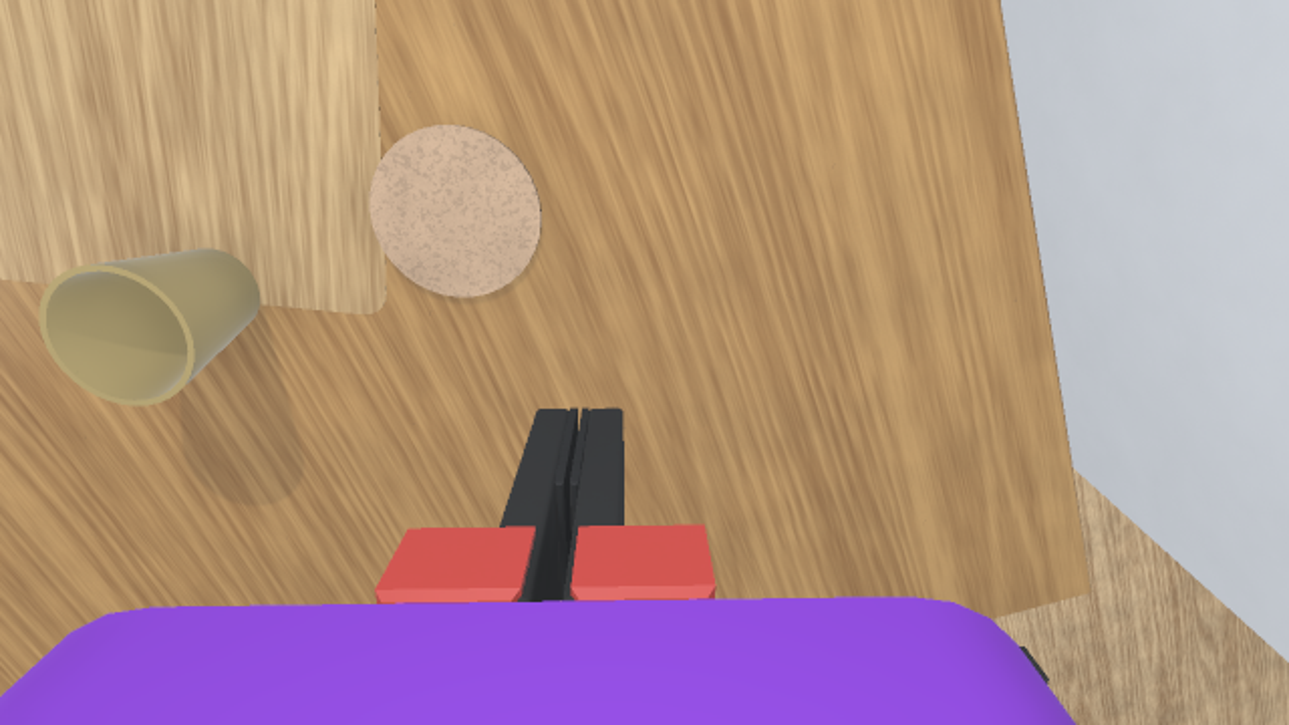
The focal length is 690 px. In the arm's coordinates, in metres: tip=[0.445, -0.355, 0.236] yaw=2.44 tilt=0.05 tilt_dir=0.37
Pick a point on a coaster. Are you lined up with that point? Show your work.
Coaster: pixel (456, 210)
Spot straight below the gripper: (624, 217)
Error right in the picture ≈ -0.090 m
Error up in the picture ≈ 0.005 m
Picture right, in the arm's axes = (cos(yaw), sin(yaw)) = (cos(2.44), sin(2.44)) = (-0.764, 0.645)
Picture up, in the arm's axes = (-sin(yaw), cos(yaw)) = (-0.645, -0.764)
Move = error right × picture right + error up × picture up = -0.090 × (-0.764, 0.645) + 0.005 × (-0.645, -0.764) = (0.066, -0.062) m
New position = tip + move = (0.445, -0.355) + (0.066, -0.062) = (0.511, -0.417) m
Distance to move = √(0.066² + (-0.062)²) = 0.091 m
Lined up (within 0.02 m)? 0.091 ≥ 0.02, so no
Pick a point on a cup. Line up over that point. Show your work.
Cup: pixel (137, 329)
Spot straight below the gripper: (624, 217)
Error right in the picture ≈ -0.253 m
Error up in the picture ≈ -0.050 m
Picture right, in the arm's axes = (cos(yaw), sin(yaw)) = (cos(2.44), sin(2.44)) = (-0.764, 0.645)
Picture up, in the arm's axes = (-sin(yaw), cos(yaw)) = (-0.645, -0.764)
Move = error right × picture right + error up × picture up = -0.253 × (-0.764, 0.645) + (-0.050) × (-0.645, -0.764) = (0.226, -0.125) m
New position = tip + move = (0.445, -0.355) + (0.226, -0.125) = (0.671, -0.480) m
Distance to move = √(0.226² + (-0.125)²) = 0.258 m
Already lined up (within 0.02 m)? 0.258 ≥ 0.02, so no
